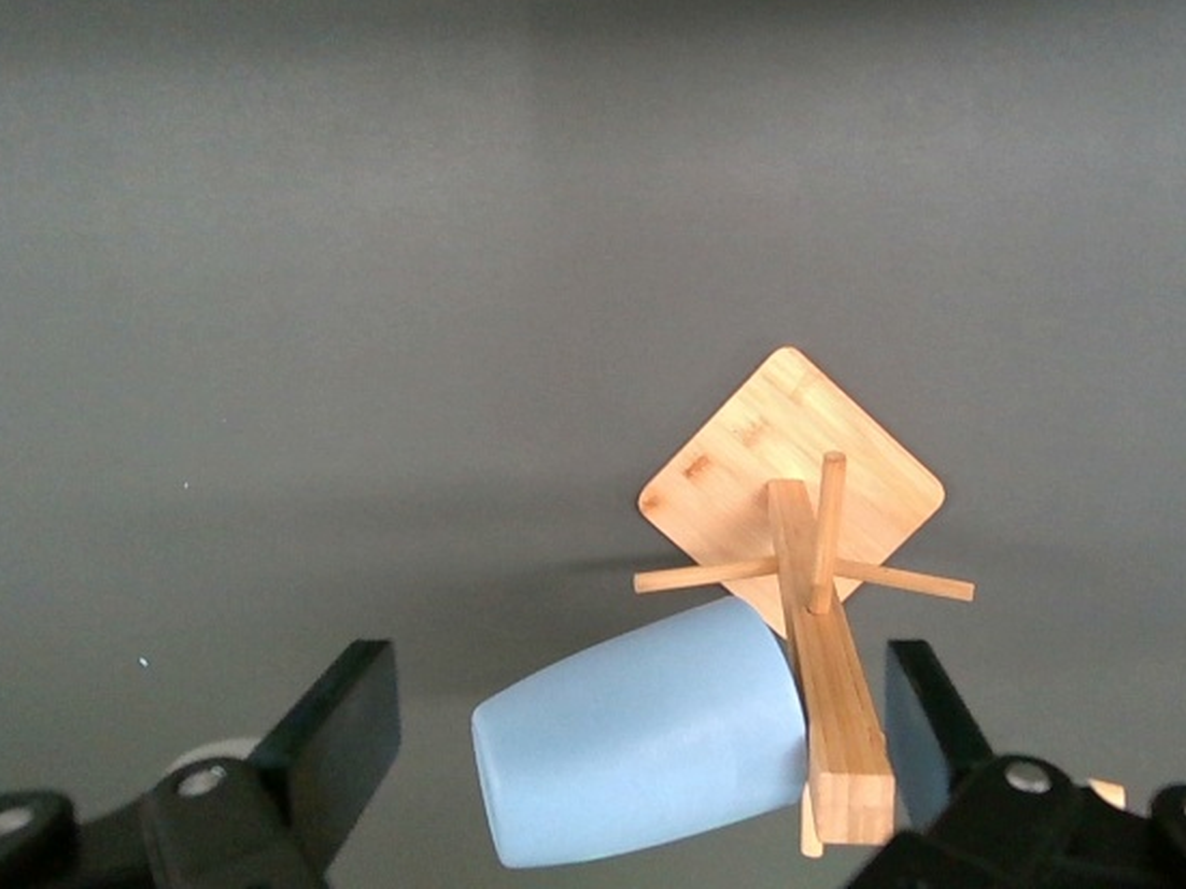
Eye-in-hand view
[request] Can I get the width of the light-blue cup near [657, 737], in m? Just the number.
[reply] 0.068
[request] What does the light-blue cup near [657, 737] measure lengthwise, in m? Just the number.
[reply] 0.110
